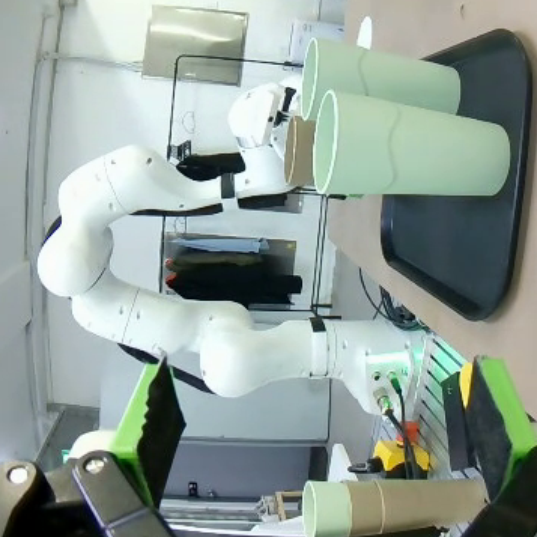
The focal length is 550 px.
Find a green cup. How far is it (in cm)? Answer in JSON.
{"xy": [376, 146], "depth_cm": 41.6}
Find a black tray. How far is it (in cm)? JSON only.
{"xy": [450, 244], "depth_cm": 55.9}
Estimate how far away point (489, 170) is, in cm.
45.0
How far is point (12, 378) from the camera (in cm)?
349.7
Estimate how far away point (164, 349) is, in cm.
91.0
